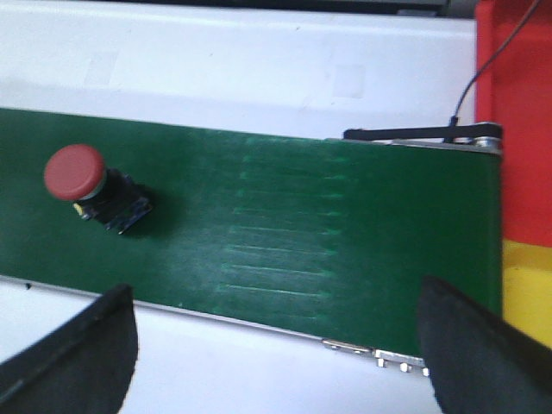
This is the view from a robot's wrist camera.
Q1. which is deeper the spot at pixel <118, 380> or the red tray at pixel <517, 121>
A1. The red tray at pixel <517, 121>

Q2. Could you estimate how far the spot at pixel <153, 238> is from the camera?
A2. 318mm

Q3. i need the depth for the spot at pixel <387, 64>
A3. 429mm

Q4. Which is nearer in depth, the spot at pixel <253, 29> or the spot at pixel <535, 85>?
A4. The spot at pixel <535, 85>

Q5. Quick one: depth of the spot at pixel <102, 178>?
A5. 268mm

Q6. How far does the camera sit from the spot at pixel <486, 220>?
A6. 289mm

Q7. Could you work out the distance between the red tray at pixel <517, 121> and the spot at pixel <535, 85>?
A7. 44mm

